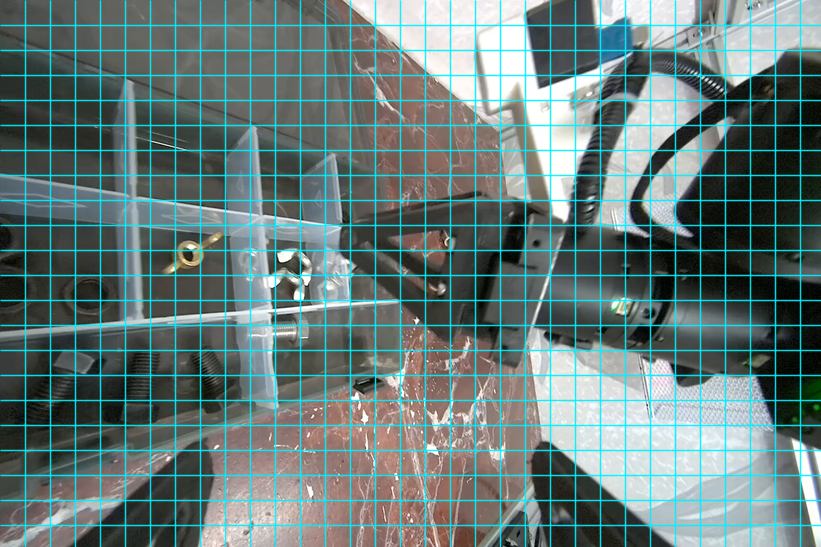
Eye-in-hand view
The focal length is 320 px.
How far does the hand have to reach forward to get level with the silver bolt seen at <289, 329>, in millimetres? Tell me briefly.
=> 162 millimeters more.
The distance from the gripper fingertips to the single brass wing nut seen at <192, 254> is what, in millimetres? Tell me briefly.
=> Close to 207 millimeters.
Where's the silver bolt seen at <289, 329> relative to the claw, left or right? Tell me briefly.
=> Left, judging by the image.
